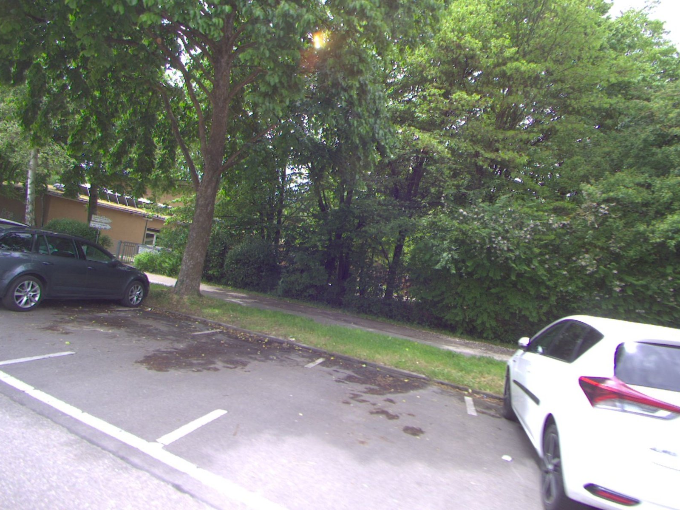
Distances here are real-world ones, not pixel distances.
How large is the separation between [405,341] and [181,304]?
224 inches

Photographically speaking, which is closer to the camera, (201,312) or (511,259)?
(201,312)

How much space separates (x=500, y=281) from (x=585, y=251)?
237cm

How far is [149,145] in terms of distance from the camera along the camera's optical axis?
15093 mm

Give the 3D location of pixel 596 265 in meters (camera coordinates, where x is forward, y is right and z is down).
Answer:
(10.52, 6.56, 0.26)

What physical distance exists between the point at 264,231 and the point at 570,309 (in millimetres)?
17728

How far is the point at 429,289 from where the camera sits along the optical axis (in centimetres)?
1414

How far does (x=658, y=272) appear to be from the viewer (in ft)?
33.7

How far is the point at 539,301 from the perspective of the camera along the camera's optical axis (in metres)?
11.9

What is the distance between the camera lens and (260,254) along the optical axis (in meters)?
18.4

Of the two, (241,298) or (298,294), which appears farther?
(298,294)

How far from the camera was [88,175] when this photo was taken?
25.3 meters

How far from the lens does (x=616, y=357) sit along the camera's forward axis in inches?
111

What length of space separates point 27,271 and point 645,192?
43.8 ft

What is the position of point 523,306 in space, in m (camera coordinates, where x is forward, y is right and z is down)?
(11.89, 5.29, 1.44)

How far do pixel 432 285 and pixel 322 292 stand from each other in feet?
17.5

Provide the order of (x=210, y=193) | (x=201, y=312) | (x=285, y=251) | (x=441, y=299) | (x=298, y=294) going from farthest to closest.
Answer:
1. (x=285, y=251)
2. (x=298, y=294)
3. (x=441, y=299)
4. (x=210, y=193)
5. (x=201, y=312)

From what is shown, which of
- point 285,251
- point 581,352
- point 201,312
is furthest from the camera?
point 285,251

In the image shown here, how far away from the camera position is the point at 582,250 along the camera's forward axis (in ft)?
37.0

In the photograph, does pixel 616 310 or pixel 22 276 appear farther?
pixel 616 310

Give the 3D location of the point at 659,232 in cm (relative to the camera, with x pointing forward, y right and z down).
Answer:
(920, 716, -48)

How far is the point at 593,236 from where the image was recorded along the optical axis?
1129 cm

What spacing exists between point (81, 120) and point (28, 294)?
315 inches
